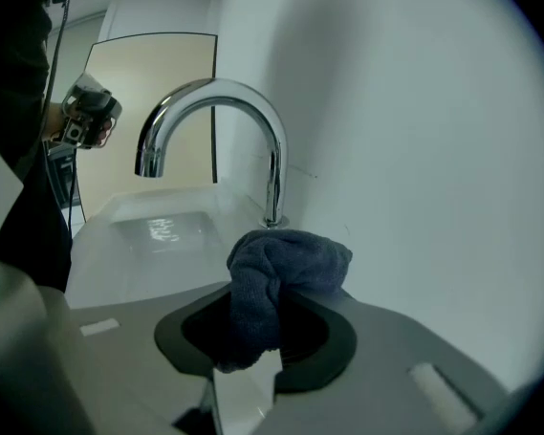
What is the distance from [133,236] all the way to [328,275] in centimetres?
53.3

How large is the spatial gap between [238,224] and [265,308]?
338 millimetres

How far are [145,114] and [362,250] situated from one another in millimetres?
1121

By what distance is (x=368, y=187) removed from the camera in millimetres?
155

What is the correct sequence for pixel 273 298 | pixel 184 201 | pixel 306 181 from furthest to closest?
pixel 184 201 → pixel 306 181 → pixel 273 298

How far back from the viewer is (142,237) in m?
0.356

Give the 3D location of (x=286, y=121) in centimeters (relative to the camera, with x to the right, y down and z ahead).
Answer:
(3.2, -19.4, 25.9)

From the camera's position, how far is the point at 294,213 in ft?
0.987

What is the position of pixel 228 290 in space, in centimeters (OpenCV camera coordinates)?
(-2.7, 4.6, 8.4)

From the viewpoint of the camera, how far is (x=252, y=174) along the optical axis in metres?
0.439

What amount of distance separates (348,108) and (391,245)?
0.176 meters

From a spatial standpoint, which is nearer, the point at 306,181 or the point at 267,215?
the point at 267,215

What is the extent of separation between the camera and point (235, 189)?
563 millimetres

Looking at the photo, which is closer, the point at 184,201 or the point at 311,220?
the point at 311,220

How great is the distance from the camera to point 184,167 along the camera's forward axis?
75.6 cm

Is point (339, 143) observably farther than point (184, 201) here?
No

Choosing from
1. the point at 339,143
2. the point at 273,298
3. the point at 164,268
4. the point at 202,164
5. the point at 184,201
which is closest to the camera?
the point at 273,298

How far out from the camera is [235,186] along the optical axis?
1.875 feet

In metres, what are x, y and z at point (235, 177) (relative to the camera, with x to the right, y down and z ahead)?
(-0.147, -0.164, 0.561)

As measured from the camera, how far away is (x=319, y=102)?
18.3 centimetres

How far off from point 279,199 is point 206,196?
43.1 centimetres

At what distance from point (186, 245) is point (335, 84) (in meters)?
0.539

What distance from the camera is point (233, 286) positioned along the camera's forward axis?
0.084m
